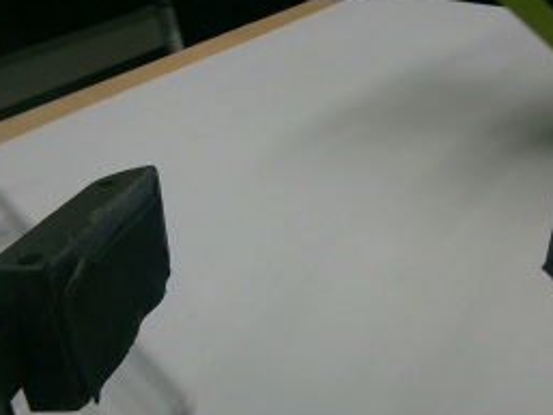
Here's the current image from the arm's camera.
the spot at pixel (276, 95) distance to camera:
415 mm
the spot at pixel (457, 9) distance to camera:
544 mm
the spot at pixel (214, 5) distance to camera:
2359 mm
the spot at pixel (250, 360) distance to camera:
204 mm
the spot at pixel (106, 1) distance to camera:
1776 mm
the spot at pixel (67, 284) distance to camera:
71 mm
